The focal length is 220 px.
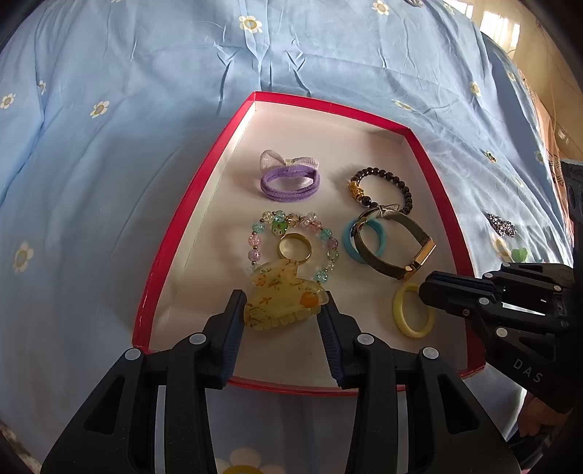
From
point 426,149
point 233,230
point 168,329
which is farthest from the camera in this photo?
point 426,149

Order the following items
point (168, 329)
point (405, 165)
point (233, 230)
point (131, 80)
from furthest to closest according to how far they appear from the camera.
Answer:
1. point (131, 80)
2. point (405, 165)
3. point (233, 230)
4. point (168, 329)

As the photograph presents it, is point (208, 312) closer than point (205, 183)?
Yes

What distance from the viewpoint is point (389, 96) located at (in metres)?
0.33

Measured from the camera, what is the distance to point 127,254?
0.443 feet

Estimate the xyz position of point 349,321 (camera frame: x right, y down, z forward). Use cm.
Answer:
(2.9, 3.5, 8.9)

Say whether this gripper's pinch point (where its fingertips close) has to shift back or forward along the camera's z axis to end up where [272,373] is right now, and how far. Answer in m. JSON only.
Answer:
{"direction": "back", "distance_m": 0.025}

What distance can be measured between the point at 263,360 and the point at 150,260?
0.322 ft

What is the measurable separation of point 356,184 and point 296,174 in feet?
0.18

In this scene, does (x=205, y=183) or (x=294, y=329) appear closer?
(x=294, y=329)

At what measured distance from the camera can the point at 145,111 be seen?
0.27 m

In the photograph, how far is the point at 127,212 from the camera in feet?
0.52

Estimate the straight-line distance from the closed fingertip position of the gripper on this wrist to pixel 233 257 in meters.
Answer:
0.04

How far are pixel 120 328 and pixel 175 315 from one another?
0.139 feet

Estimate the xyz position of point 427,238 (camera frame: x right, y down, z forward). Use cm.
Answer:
(11.1, -0.1, 14.4)

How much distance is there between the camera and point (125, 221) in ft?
0.50

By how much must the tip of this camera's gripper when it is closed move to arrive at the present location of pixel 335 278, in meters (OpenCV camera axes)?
(0.035, -0.010, 0.010)

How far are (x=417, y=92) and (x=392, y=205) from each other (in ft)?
1.25

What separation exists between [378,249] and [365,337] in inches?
3.78

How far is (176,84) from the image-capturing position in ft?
0.97

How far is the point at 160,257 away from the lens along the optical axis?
0.11m

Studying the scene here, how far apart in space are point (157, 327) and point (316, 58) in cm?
47.3

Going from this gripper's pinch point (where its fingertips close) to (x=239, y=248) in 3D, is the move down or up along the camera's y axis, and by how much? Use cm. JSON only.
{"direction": "up", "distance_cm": 2.9}

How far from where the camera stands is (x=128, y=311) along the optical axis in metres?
0.11

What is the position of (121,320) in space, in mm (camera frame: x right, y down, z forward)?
(-102, 52, 110)

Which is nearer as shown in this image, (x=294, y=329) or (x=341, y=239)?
(x=294, y=329)

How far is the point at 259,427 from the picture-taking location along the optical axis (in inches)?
3.55
